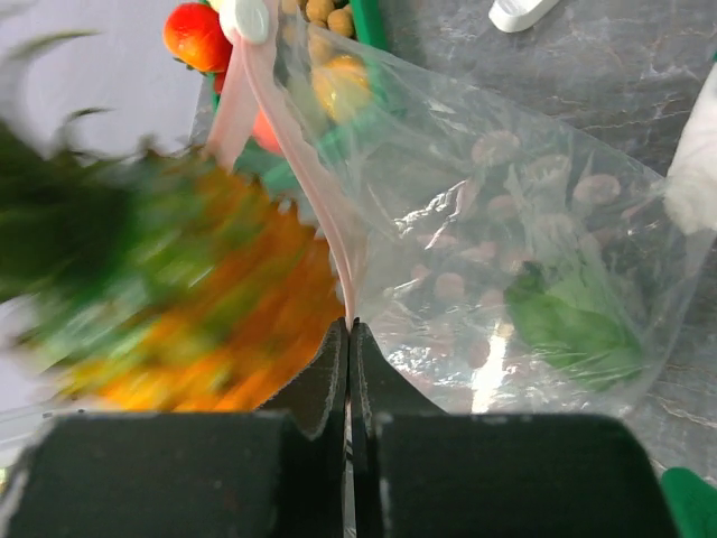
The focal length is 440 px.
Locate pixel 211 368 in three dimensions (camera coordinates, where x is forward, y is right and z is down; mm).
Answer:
(128, -43, 29)

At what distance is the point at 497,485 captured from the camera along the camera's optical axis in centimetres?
3.1

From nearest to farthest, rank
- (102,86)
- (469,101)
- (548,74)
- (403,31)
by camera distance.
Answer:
(548,74) < (469,101) < (403,31) < (102,86)

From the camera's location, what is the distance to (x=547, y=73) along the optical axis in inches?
14.26

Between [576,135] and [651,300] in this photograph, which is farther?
[576,135]

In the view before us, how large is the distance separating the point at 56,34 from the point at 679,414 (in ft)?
2.708

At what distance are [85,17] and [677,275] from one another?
0.784m

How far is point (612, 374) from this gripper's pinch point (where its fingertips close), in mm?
259

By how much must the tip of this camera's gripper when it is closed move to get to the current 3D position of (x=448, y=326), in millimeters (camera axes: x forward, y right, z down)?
(226, 81, 28)

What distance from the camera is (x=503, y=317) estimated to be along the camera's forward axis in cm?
35.2

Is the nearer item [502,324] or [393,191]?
[502,324]

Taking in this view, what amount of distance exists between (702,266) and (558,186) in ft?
0.364

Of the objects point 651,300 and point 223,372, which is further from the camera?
point 651,300

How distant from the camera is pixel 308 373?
0.321 feet

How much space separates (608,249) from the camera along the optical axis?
321 millimetres

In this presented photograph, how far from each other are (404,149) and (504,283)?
0.153 metres

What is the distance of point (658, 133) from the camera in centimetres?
31.1

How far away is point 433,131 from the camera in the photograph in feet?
1.332

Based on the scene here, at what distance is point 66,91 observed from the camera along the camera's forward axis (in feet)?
2.088

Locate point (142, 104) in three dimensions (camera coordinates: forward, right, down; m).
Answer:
(0.717, -0.352, -0.272)

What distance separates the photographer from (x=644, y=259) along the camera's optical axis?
0.311 m

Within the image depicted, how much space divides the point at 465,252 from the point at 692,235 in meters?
0.157

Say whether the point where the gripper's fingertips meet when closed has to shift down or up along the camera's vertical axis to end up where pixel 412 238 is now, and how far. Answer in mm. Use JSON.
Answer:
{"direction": "up", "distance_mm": 49}

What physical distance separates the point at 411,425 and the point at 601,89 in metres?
0.386

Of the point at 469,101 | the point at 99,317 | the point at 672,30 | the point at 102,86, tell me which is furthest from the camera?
the point at 102,86

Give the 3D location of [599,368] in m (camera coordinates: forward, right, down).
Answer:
(0.320, 0.179, 0.072)

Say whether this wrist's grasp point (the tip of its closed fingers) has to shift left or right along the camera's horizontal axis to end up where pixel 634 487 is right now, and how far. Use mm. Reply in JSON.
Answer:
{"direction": "right", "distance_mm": 22}
